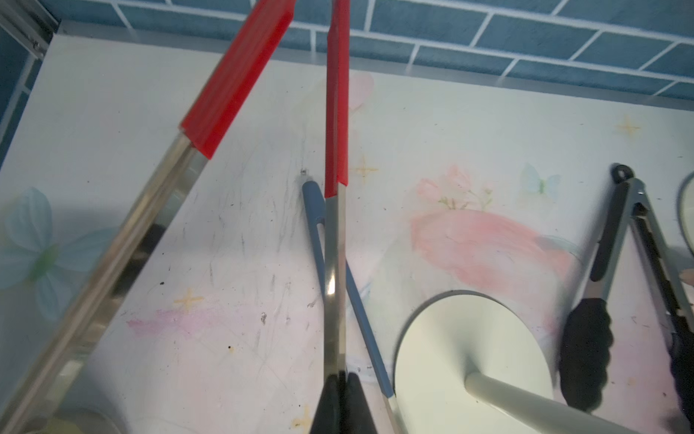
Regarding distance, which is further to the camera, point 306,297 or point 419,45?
point 419,45

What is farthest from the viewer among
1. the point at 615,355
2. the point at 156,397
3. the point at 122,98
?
the point at 122,98

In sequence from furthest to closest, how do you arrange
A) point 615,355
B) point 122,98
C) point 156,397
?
point 122,98 > point 615,355 > point 156,397

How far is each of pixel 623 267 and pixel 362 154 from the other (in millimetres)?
296

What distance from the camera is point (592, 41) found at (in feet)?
0.962

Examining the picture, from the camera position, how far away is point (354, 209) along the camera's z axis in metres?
0.250

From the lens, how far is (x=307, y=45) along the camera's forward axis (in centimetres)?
30.7

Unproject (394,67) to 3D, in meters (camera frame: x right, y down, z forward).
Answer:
(0.057, -0.169, 0.318)

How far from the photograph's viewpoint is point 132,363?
189mm

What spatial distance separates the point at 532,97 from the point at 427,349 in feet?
1.024

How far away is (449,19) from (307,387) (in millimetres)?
360

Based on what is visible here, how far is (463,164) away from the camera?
0.281 meters

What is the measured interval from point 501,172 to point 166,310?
35.4cm

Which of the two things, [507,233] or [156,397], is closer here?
[156,397]

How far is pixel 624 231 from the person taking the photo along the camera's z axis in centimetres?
25.3

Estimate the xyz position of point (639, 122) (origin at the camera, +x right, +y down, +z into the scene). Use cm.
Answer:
(36.5, -10.9, 32.9)

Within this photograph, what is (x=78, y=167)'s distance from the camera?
0.237 m

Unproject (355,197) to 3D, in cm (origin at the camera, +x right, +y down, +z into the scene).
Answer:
(0.8, -1.7, 25.5)

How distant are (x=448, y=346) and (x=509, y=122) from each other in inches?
9.90

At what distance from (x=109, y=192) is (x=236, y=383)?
0.664ft

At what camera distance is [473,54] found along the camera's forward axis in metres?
0.309

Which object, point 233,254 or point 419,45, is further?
point 419,45

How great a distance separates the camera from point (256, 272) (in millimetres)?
222
